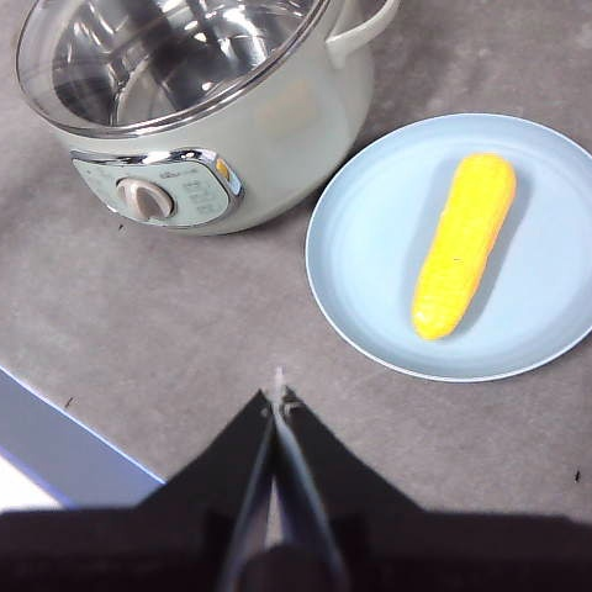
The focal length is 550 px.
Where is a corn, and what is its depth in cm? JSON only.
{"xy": [464, 242], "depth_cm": 34.5}
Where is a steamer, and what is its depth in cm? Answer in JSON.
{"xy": [206, 100], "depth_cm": 32.3}
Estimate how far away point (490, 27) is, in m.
0.464
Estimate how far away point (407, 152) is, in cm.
41.7
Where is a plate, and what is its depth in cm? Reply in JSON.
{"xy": [575, 222], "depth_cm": 36.4}
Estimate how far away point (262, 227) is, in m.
0.445
